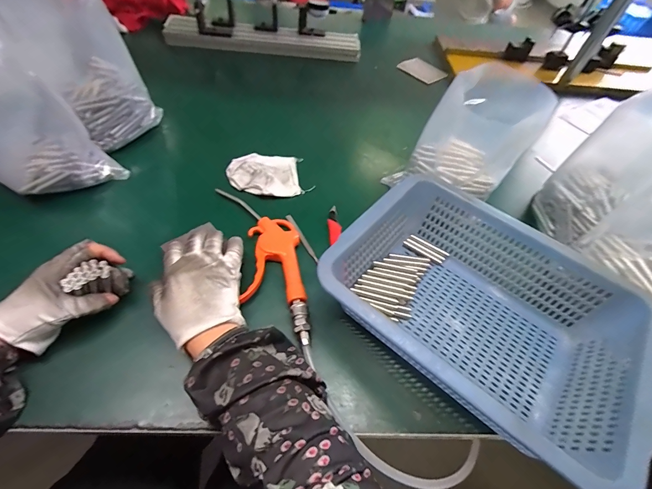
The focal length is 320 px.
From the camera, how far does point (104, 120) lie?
19.94 inches

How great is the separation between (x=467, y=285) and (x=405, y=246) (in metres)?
0.097

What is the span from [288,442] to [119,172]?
0.478 metres

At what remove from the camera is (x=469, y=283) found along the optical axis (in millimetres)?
433

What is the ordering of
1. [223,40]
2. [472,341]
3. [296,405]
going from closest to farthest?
[296,405], [472,341], [223,40]

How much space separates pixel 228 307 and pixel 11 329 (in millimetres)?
202

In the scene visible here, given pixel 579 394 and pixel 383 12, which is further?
pixel 383 12

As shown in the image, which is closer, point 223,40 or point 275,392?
point 275,392

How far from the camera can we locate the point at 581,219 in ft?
1.441

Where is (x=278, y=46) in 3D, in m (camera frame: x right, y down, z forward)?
(-0.127, -0.526, 0.845)

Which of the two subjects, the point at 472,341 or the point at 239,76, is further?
the point at 239,76

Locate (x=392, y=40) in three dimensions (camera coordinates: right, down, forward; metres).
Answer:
(0.225, -0.691, 1.078)

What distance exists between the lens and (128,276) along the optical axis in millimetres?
394

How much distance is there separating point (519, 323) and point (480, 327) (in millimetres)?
54

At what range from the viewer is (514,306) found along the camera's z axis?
16.48 inches

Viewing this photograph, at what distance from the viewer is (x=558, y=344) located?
388 mm

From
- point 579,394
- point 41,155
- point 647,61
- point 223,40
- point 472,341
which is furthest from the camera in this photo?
point 647,61

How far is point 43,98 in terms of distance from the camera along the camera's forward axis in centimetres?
38.8

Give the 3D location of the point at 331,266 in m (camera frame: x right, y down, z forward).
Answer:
(0.005, 0.022, 0.326)

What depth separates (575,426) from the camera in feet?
0.976

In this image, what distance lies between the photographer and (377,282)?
1.314 feet

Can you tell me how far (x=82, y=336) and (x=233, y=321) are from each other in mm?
182

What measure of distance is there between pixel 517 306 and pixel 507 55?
32.99 inches
